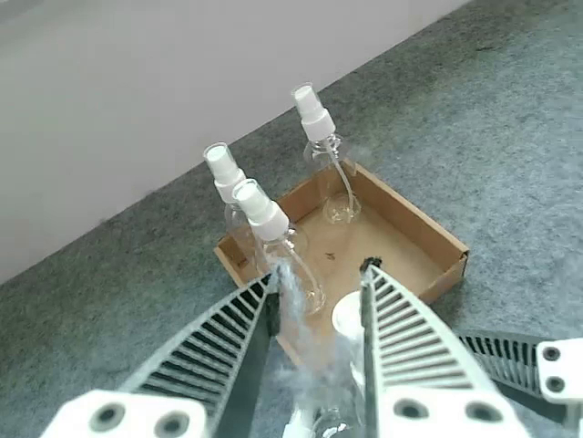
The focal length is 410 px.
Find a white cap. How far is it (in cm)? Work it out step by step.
Location: (319, 125)
Edge pixels: (299, 86), (324, 138)
Apparent size = sqrt((324 - 299)**2 + (138 - 86)**2) = 58 px
Real size ~ 4.3 cm
Distance from the camera = focal length * real size / apparent size = 410 * 4.3 / 58 = 30.4 cm
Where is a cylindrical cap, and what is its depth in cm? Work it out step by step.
Location: (268, 219)
Edge pixels: (238, 183), (279, 235)
Apparent size = sqrt((279 - 238)**2 + (235 - 183)**2) = 66 px
Real size ~ 4.5 cm
Distance from the camera = focal length * real size / apparent size = 410 * 4.5 / 66 = 28.0 cm
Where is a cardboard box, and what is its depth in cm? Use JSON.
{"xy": [425, 259], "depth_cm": 35.4}
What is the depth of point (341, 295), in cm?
35.6
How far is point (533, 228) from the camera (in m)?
0.349
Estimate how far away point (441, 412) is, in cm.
7.3
